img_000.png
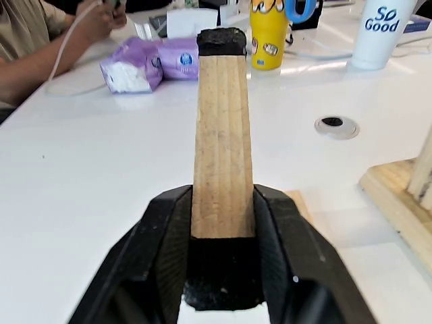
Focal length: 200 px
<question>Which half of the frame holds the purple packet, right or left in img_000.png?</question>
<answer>left</answer>
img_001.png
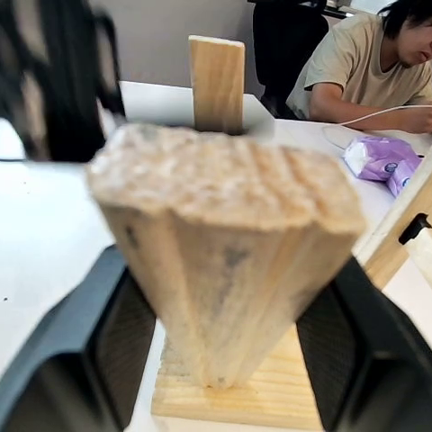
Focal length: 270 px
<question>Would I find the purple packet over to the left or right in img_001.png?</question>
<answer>right</answer>
